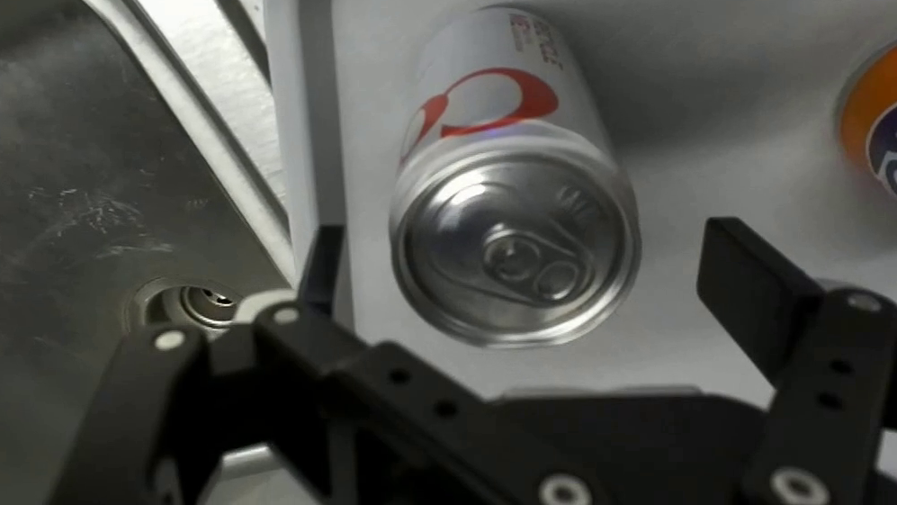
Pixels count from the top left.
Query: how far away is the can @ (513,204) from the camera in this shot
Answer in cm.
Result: 14.1
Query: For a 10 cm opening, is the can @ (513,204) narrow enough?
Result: yes
